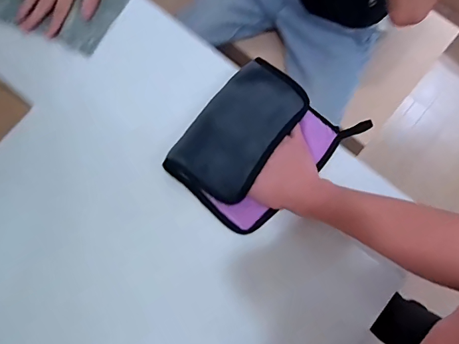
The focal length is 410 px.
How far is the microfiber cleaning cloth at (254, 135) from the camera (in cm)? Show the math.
Edge pixels: (163, 167), (372, 122)
Real size ≈ 27.8 cm
Size in the image = √((372 - 163)² + (167 - 122)²) = 214 px
Depth = focal length · real size / size in the image = 410 · 27.8 / 214 = 53.3 cm
